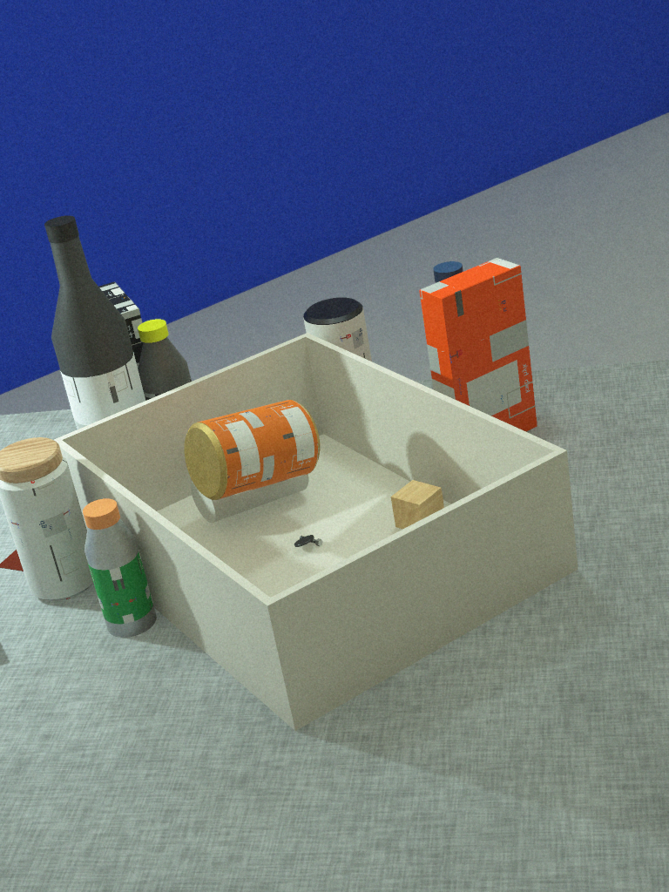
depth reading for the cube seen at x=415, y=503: 4.2 ft.
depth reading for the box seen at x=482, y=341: 4.5 ft.
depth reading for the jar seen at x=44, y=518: 4.1 ft.
